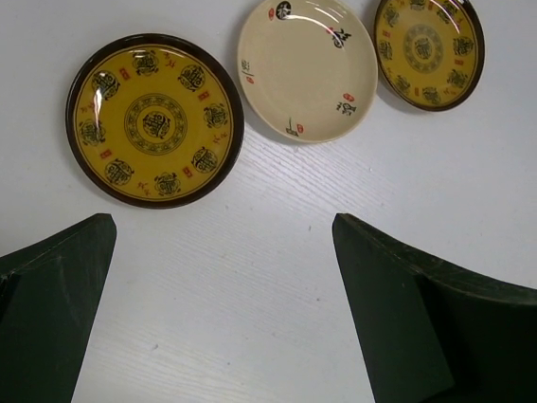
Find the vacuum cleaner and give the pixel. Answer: not in view
Tell me if the cream plate is wider than 30 cm. Reply YES or NO. Answer: NO
